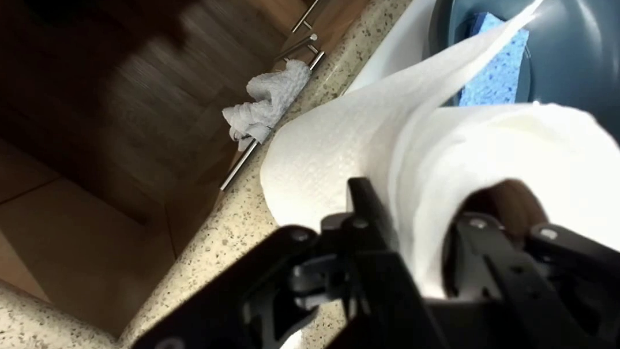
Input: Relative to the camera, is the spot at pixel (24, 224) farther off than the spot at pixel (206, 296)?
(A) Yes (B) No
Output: A
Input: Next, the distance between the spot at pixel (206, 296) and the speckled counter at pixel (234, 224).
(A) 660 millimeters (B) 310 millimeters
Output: B
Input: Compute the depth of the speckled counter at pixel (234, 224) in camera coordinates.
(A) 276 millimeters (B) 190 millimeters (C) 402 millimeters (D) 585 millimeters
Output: C
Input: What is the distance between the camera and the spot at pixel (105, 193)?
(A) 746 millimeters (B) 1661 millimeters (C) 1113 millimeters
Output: C
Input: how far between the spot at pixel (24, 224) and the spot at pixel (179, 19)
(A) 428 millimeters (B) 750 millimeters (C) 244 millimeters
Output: B
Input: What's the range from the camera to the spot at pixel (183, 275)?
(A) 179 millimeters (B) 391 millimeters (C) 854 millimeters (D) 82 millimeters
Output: B
